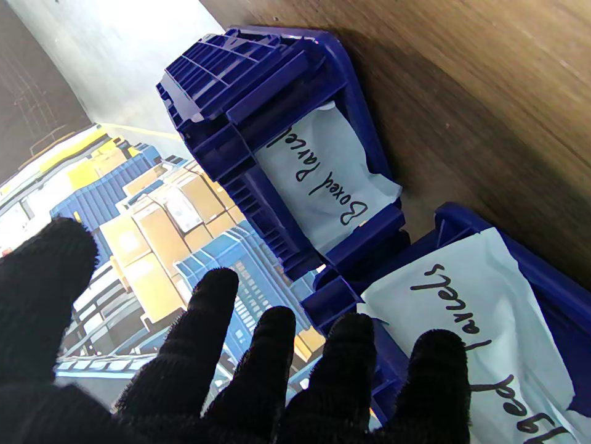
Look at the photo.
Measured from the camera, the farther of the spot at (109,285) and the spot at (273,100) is the spot at (109,285).
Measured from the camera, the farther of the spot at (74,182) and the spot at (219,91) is the spot at (74,182).
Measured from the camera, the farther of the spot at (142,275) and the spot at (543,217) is the spot at (142,275).
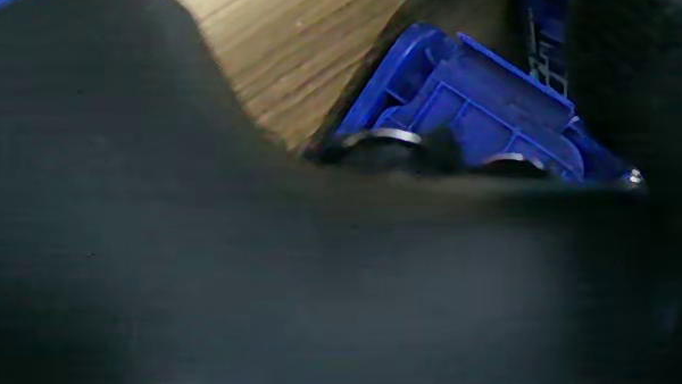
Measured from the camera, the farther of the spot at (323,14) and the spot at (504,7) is the spot at (504,7).
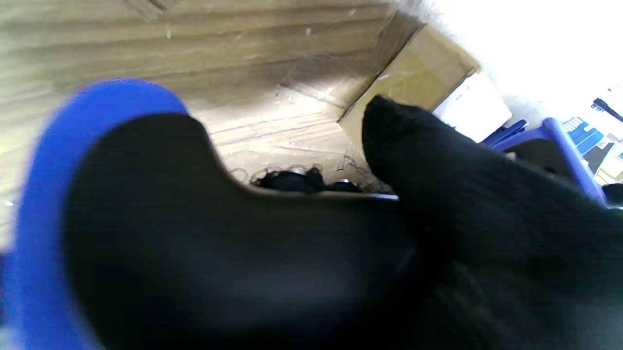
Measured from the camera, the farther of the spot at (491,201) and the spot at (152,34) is the spot at (152,34).
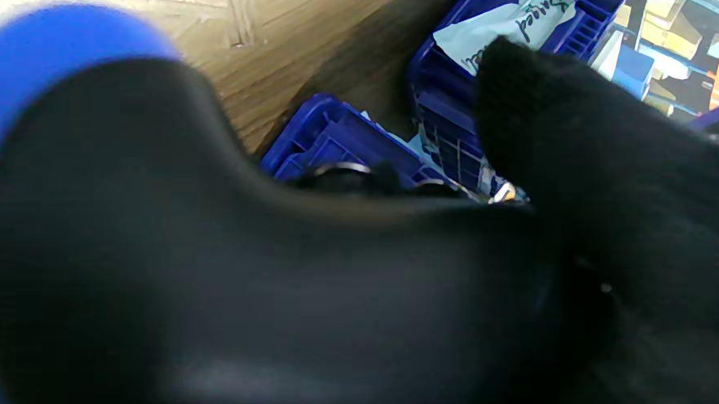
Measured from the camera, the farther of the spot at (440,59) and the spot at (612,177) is the spot at (440,59).
